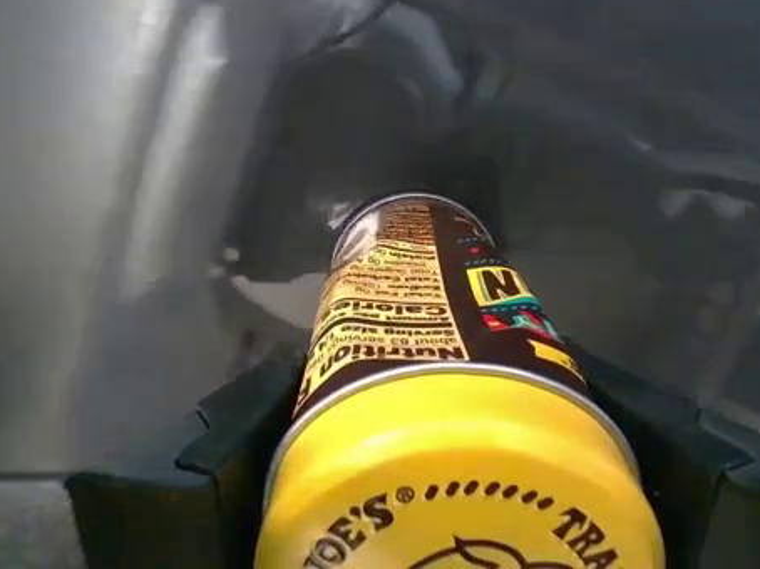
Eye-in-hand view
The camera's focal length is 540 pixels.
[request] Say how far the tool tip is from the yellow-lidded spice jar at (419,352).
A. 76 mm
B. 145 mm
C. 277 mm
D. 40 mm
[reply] D
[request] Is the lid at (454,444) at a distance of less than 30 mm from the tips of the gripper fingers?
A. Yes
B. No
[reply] B
